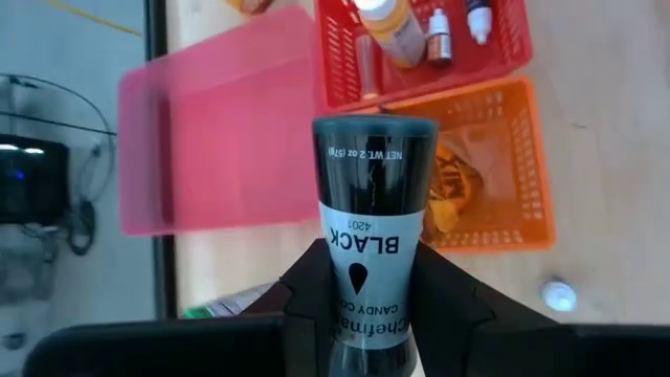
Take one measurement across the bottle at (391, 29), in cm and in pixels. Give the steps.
Real size ~ 3.3 cm
Endpoints: (373, 38), (416, 18)
Apparent size = sqrt((416 - 373)**2 + (38 - 18)**2) = 47 px
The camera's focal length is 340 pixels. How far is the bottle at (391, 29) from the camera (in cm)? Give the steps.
Depth = focal length * real size / apparent size = 340 * 3.3 / 47 = 23.9 cm
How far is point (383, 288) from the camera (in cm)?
8.4
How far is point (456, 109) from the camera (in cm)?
24.9
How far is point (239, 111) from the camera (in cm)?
38.7
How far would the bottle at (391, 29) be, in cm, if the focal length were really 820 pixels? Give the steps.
Depth = focal length * real size / apparent size = 820 * 3.3 / 47 = 57.6 cm
